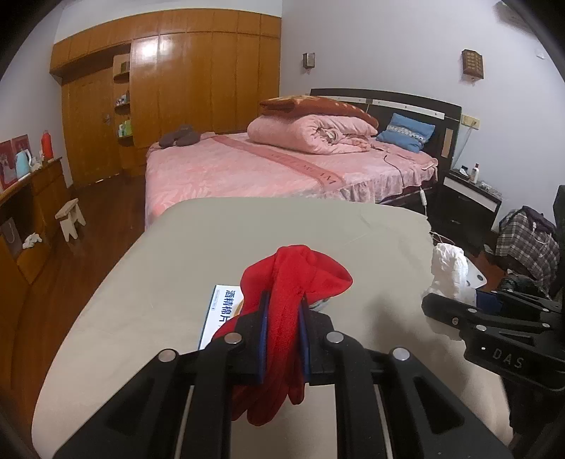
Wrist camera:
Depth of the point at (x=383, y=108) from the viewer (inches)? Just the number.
64.8
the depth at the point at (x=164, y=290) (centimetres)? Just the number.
24.3
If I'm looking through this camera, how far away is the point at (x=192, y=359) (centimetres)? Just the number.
6.6
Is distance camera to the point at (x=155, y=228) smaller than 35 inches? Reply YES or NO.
YES.
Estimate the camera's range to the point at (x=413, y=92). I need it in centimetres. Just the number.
134.9
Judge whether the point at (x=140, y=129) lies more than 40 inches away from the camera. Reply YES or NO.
YES.
